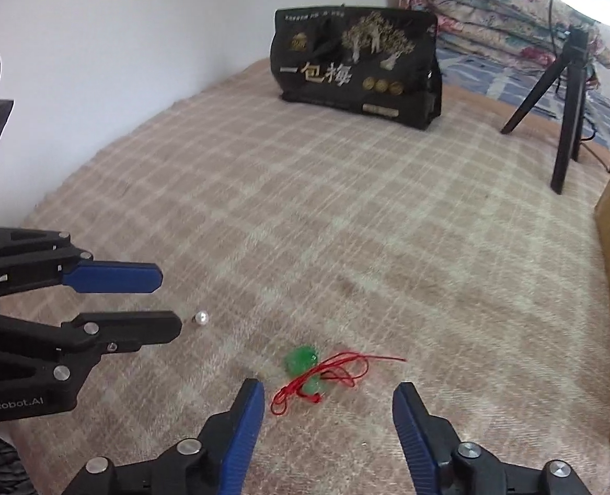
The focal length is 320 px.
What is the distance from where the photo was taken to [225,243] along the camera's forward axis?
0.781 feet

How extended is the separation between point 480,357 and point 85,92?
585 mm

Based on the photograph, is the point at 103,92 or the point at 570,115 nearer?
the point at 570,115

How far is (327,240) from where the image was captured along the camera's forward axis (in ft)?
0.75

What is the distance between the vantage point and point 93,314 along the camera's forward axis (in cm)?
12.1

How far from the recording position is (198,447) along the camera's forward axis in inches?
2.72

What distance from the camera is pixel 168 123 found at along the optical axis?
0.45m

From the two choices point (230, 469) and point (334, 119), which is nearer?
point (230, 469)

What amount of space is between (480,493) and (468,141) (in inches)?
14.59

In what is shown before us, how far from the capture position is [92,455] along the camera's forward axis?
132mm

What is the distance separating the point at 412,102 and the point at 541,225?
0.671 feet

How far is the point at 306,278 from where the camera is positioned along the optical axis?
0.674ft

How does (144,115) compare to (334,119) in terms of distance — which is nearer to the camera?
(334,119)

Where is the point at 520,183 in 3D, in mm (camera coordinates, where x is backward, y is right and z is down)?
(-269, 214, -74)

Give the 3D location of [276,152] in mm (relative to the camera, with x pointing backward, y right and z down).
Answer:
(-329, -31, -101)

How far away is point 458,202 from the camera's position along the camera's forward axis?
0.812ft

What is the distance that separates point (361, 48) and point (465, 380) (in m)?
0.38

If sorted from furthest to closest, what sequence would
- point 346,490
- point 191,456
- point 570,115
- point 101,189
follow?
point 101,189
point 570,115
point 346,490
point 191,456

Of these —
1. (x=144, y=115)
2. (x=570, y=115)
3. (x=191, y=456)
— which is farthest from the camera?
(x=144, y=115)

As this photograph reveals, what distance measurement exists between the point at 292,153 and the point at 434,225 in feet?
0.54

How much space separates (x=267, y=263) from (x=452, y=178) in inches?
7.36

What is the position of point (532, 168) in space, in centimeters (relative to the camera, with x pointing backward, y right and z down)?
(-29.3, 25.4, -10.3)

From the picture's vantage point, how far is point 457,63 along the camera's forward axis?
713 millimetres
